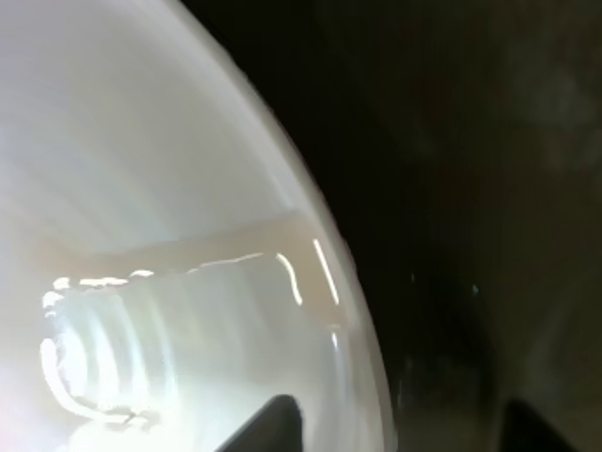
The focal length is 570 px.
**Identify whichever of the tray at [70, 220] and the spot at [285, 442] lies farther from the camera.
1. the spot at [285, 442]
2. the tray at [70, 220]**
2.

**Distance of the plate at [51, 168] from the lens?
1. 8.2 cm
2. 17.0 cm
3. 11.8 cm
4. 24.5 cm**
3.

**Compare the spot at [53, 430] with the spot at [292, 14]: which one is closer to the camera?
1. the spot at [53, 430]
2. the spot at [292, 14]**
2.

